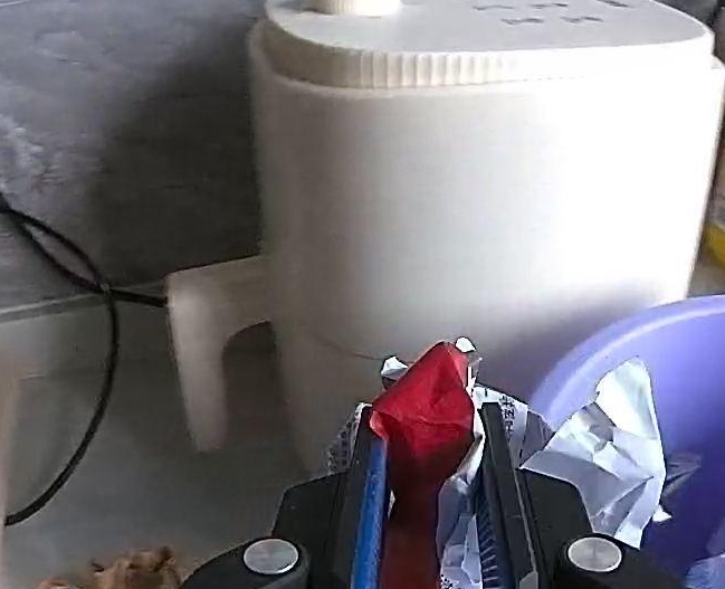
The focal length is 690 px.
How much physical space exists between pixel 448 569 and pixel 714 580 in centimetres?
14.4

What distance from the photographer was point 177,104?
0.41 m

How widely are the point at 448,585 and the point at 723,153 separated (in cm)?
52.1

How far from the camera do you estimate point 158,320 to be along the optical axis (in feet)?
1.56

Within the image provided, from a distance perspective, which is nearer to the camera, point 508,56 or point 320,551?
point 320,551

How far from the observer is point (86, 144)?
412 millimetres

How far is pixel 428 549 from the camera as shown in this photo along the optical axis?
11.4cm

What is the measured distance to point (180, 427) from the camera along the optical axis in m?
0.43

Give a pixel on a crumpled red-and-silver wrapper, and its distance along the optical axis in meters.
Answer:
(426, 431), 0.116 meters

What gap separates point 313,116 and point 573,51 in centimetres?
9.2

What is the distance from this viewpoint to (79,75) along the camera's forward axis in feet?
1.27

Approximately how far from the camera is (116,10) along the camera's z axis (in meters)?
0.37

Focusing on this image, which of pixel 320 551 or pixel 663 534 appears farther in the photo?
pixel 663 534

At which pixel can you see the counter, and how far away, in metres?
(159,453), 0.412 metres

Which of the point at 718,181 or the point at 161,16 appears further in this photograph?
the point at 718,181

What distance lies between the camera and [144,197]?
0.44m

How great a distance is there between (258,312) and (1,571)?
0.714 feet

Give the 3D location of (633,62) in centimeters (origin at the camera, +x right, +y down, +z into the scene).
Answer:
(9.5, -8.2, 22.0)

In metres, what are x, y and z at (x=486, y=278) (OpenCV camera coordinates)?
(0.046, -0.006, 0.251)
